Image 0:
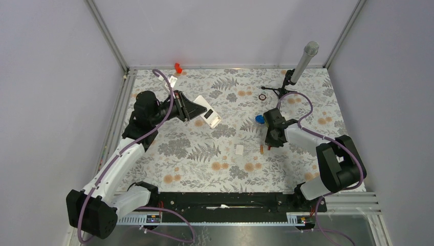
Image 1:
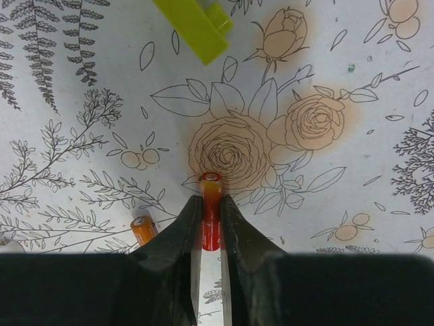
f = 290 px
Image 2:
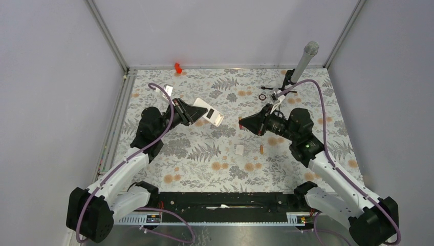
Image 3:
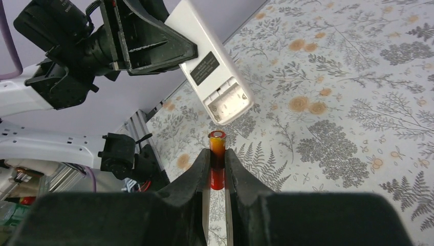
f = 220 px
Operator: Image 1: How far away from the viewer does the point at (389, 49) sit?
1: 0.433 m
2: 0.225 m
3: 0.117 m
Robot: 3: 0.117 m
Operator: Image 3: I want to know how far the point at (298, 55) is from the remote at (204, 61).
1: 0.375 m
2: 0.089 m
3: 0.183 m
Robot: 1: 0.375 m
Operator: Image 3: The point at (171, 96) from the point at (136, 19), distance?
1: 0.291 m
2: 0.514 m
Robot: 2: 0.514 m
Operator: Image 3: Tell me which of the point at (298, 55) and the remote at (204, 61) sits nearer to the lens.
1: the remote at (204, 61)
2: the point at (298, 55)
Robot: 1: the remote at (204, 61)
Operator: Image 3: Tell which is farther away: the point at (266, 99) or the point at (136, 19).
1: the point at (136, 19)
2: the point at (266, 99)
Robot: 2: the point at (266, 99)
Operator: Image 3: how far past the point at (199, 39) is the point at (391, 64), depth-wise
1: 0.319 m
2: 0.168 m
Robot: 2: 0.168 m
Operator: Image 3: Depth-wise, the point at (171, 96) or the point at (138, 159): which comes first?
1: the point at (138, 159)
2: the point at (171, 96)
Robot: 1: the point at (138, 159)
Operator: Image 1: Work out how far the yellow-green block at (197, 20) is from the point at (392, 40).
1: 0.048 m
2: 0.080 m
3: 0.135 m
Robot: 2: 0.080 m
